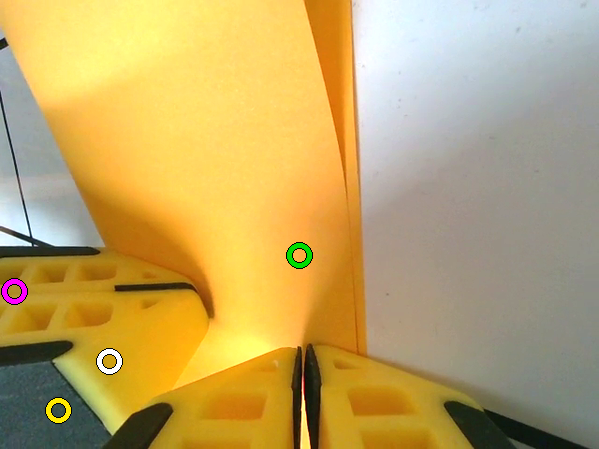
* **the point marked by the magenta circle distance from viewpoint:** 3.8 inches
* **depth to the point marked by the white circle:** 3.4 inches
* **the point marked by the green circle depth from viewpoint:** 3.3 inches
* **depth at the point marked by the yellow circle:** 3.2 inches
